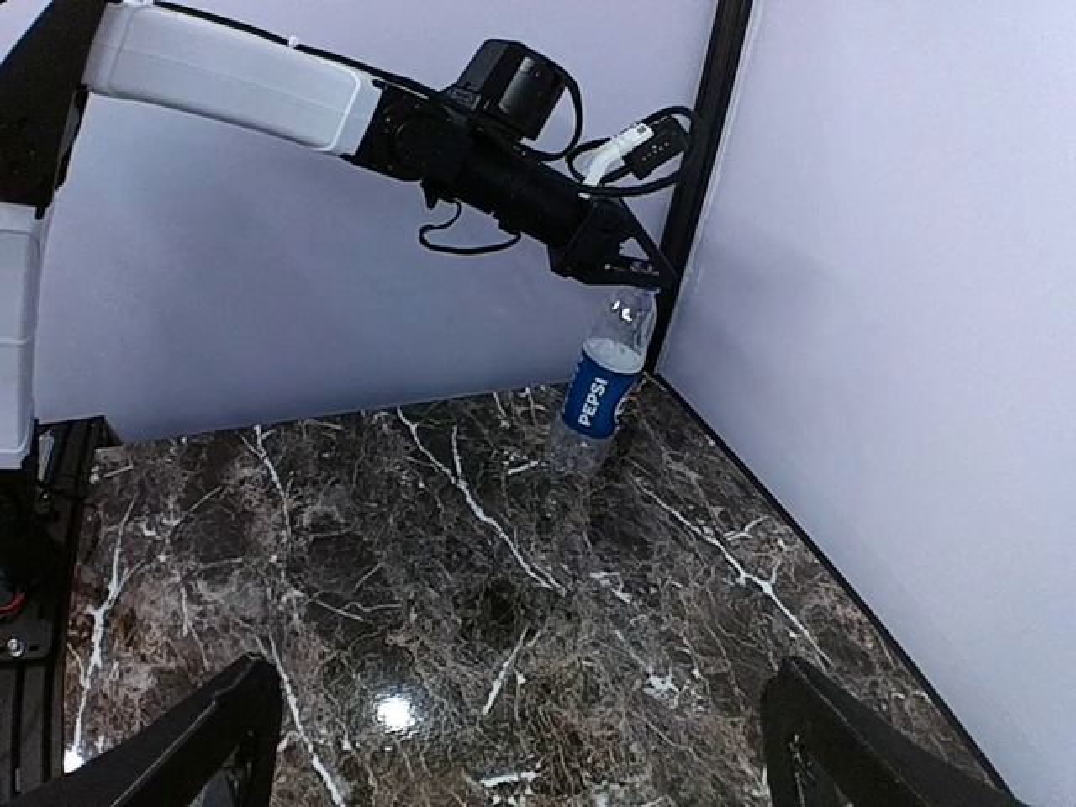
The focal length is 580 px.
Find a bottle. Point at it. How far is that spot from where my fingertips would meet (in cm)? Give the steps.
Where the fingertips would meet: pixel (524, 696), depth ~ 9.4 cm
Bottle: pixel (617, 340), depth ~ 50.0 cm
Forward = object depth - fingertip depth = 50.0 - 9.4 = 40.6 cm
Right of the fingertips ~ 8.4 cm
Down from the fingertips ~ -10.8 cm
Total distance = sqrt(forward**2 + right**2 + down**2) = sqrt(40.6**2 + 8.4**2 + (-10.8)**2) = 42.8 cm
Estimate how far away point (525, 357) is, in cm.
75.4
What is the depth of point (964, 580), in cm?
40.7
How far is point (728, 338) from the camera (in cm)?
68.0
